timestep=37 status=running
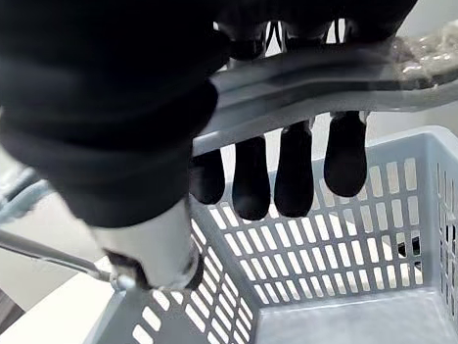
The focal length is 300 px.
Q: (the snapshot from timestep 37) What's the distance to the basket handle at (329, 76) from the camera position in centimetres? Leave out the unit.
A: 7.2
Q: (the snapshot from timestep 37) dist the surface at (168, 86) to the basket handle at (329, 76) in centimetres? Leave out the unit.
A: 4.2
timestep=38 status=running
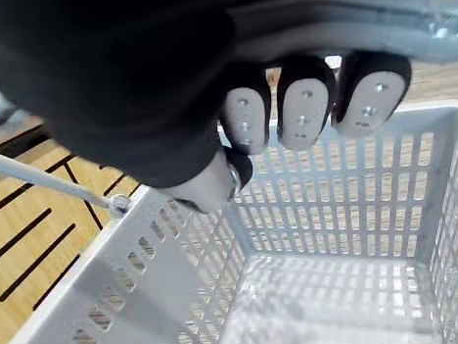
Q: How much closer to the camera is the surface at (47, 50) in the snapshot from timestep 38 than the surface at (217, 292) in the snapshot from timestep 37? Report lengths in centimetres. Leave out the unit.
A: 26.1
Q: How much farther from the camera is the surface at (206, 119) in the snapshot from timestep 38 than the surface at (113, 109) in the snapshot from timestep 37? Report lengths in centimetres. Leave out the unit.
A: 2.2
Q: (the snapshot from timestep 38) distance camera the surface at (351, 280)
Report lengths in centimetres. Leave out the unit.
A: 34.5
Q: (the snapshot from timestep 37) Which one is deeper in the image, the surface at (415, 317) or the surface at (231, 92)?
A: surface at (415, 317)
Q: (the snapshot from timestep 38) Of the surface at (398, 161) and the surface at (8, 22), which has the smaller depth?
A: surface at (8, 22)
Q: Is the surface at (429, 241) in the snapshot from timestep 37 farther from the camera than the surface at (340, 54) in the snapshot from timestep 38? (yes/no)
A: Yes
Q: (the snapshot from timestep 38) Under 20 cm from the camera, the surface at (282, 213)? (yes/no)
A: No
